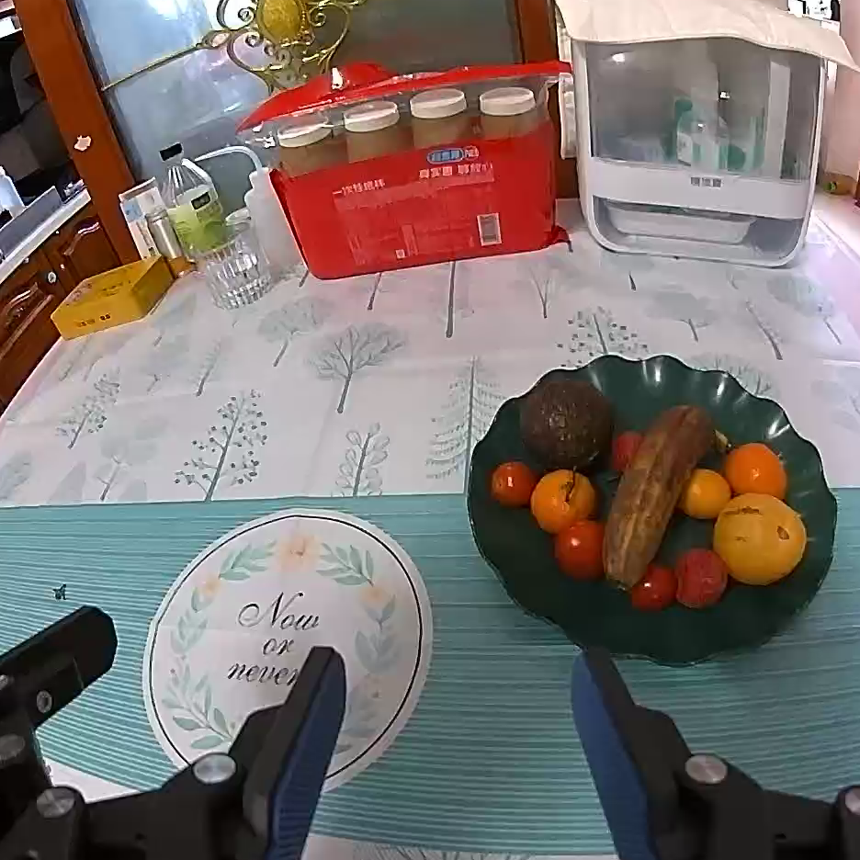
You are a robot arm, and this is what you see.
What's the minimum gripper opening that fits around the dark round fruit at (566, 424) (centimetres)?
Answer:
about 6.1 cm
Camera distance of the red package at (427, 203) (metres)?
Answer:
about 0.514 m
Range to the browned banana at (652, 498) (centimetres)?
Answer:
about 28.9 cm
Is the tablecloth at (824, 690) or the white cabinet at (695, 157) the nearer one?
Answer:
the tablecloth
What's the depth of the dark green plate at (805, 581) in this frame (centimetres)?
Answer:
about 27.8 cm
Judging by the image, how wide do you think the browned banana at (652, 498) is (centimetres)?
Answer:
about 3.5 cm
